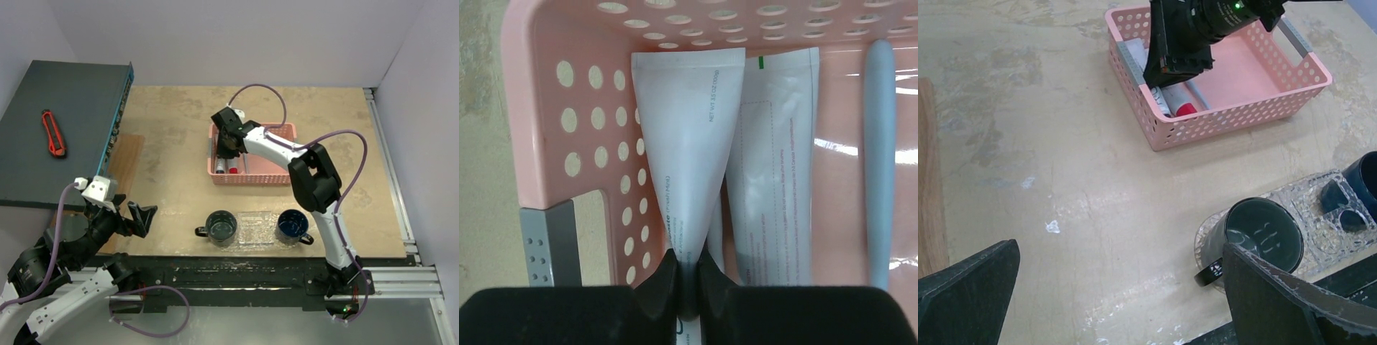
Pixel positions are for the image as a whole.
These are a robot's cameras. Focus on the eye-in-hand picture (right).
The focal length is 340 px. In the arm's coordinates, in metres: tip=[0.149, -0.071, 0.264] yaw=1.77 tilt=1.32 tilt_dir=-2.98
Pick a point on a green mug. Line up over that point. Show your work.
Green mug: at (1264, 233)
Spot straight below the gripper: (1091, 322)
Offset right in the image ≈ 0.198 m
Offset up in the image ≈ 0.100 m
Image right, in the arm's axes = (cos(yaw), sin(yaw)) = (cos(1.77), sin(1.77)) = (-0.198, 0.980)
Image up, in the arm's axes = (-sin(yaw), cos(yaw)) = (-0.980, -0.198)
Move = offset right * image right + offset up * image up = 0.198 * (-0.198, 0.980) + 0.100 * (-0.980, -0.198) = (-0.137, 0.174) m
New position = tip + move = (0.149, -0.071) + (-0.137, 0.174) = (0.012, 0.103) m
Length of the move = sqrt((-0.137)^2 + 0.174^2) = 0.221 m
Already lined up (within 0.02 m)? 0.221 >= 0.02, so no
